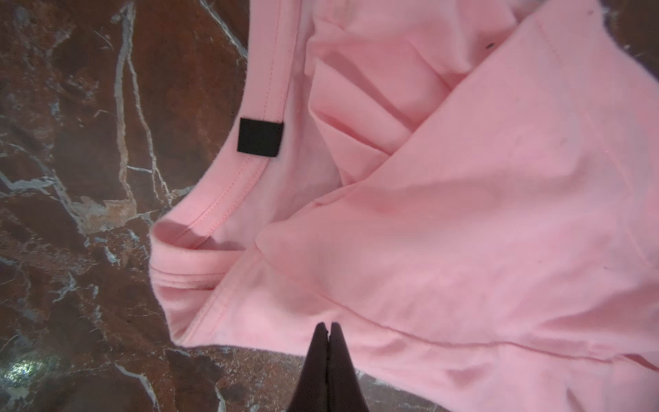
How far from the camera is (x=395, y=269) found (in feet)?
0.360

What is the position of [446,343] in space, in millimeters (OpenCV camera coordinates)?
(61, 67, 119)

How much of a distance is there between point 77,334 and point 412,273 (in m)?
0.201

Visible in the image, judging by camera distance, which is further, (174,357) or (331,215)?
(174,357)

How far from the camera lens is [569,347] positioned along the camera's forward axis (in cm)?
12.5

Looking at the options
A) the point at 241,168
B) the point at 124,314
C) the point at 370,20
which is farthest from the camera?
the point at 124,314

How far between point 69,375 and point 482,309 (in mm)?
253

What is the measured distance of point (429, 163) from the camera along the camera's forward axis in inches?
4.16

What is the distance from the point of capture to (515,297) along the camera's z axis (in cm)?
12.1

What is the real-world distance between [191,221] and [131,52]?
0.264ft

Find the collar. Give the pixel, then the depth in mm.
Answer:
(220, 199), 121 mm

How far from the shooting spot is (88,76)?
112 millimetres

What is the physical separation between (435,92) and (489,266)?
8.4 centimetres

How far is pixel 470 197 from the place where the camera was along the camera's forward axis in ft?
0.350

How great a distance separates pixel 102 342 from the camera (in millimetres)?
143

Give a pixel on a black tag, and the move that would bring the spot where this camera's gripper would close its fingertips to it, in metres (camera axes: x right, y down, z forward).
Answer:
(260, 137), offset (-0.033, -0.082, 0.020)

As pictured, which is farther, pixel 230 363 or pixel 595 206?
pixel 230 363

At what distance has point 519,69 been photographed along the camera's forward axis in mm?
97

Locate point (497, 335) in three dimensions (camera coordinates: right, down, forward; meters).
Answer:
(0.091, 0.066, 0.124)
